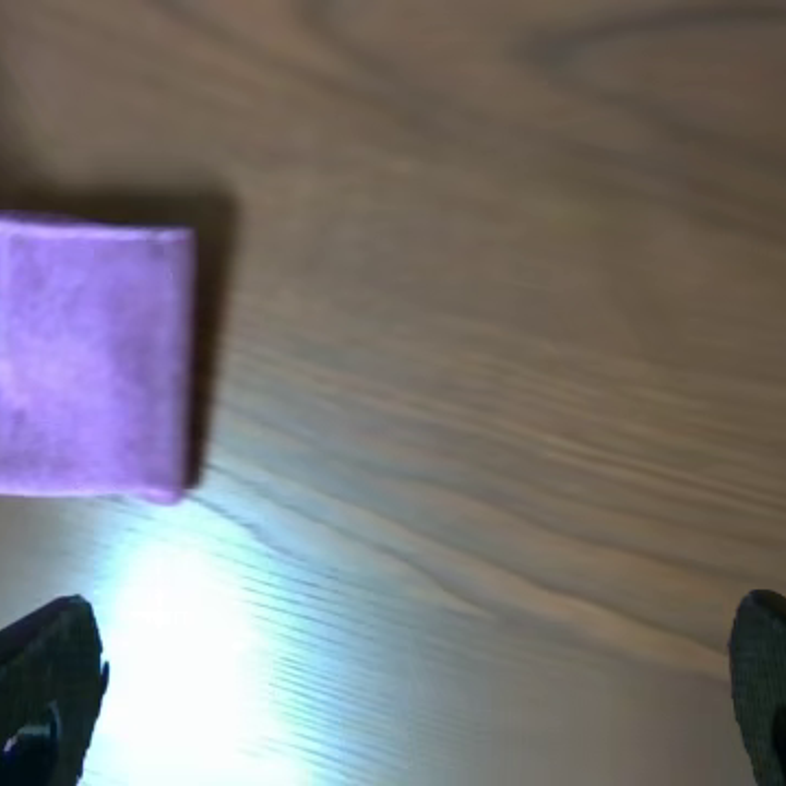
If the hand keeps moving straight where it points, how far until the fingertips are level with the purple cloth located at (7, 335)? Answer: 0.203 m
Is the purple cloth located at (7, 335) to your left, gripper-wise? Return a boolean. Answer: true
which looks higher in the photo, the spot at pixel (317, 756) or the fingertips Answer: the fingertips
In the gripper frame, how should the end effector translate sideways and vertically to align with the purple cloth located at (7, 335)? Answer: 0.165 m to the left; 0.030 m down
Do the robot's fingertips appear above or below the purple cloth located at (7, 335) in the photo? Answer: below
